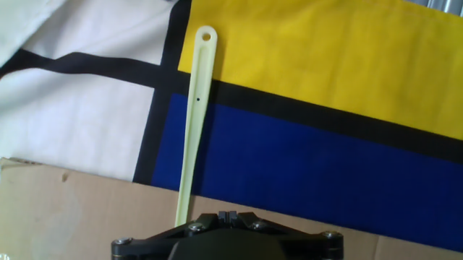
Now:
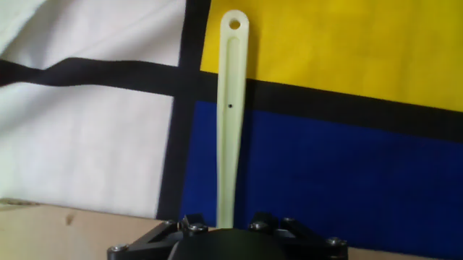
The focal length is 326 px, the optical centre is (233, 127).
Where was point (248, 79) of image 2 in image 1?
[213, 80]
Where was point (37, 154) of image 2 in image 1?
[43, 125]
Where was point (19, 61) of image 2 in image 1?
[35, 51]
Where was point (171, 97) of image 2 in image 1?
[153, 89]
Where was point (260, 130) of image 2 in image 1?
[220, 120]
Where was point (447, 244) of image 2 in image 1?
[354, 217]
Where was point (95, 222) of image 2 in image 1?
[85, 181]
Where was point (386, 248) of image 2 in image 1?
[308, 216]
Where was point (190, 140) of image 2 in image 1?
[165, 123]
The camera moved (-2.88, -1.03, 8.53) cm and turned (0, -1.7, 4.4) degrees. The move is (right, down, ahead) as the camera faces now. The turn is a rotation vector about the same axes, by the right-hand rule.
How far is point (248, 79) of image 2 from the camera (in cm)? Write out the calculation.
Match in image 1: (213, 80)
Lens distortion: small
With the camera's turn undone = (213, 80) rotated by (0, 1.7, -4.4) degrees = (219, 81)
Disparity in x = 219 − 248 = -29 px
Pixels from centre = 219 − 233 = -14 px
Depth = (focal length × move right − pixels from centre × move ahead) ÷ disparity = (326 × (-2.88) − (-14) × 8.53) ÷ (-29) = (-938.88 − (-119.42)) ÷ (-29) = -819.46 ÷ (-29) = 28.3 cm
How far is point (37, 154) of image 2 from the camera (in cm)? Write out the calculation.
Match in image 1: (43, 125)
Lens distortion: small
With the camera's turn undone = (43, 125) rotated by (0, 1.7, -4.4) degrees = (56, 139)
Disparity in x = 56 − 37 = 19 px
Pixels from centre = 56 − 233 = -177 px
Depth = (focal length × move right − pixels from centre × move ahead) ÷ disparity = (326 × (-2.88) − (-177) × 8.53) ÷ 19 = (-938.88 − (-1509.81)) ÷ 19 = 570.93 ÷ 19 = 30.0 cm
